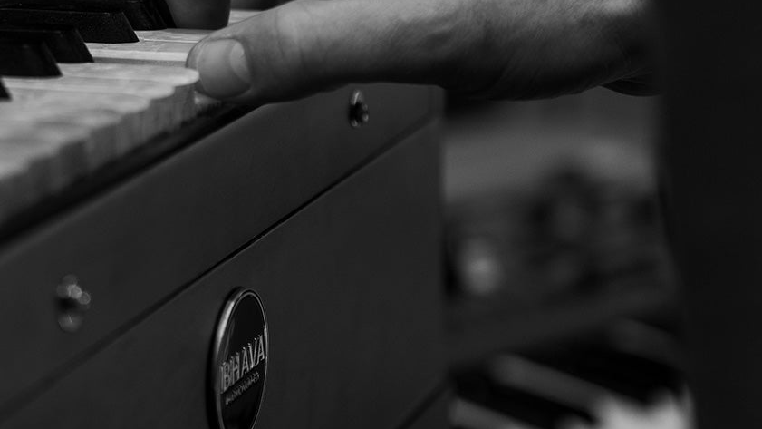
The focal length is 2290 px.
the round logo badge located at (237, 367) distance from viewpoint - 61.0 cm.
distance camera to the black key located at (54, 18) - 65.8 cm.
